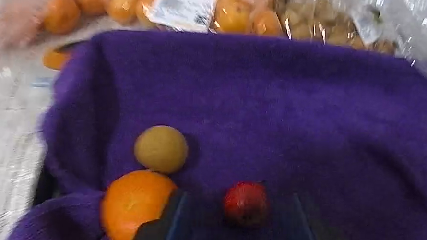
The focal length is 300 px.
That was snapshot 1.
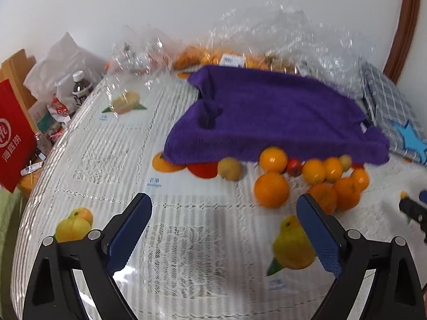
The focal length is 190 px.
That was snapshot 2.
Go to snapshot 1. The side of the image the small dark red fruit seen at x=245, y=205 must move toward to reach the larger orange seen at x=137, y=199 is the left.
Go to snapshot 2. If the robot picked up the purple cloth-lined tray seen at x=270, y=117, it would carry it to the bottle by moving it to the left in the frame.
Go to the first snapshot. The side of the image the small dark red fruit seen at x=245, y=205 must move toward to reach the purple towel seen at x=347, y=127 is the right.
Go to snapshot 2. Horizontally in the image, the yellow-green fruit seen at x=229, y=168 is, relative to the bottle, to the right.
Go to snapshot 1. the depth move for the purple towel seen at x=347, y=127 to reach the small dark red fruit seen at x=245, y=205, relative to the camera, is closer
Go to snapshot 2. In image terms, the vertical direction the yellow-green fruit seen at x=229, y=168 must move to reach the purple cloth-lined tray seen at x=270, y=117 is up.
